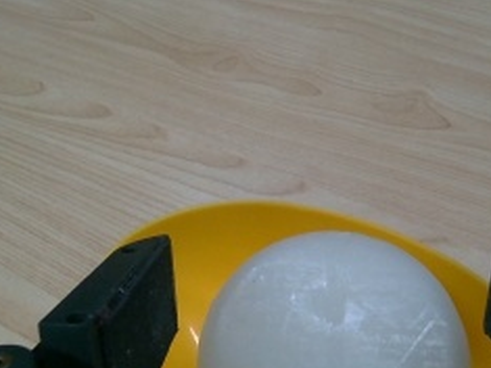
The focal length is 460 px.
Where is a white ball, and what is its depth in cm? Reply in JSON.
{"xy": [335, 358], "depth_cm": 9.8}
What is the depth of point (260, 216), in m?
0.138
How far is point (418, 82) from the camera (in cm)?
23.5
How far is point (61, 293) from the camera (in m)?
0.188
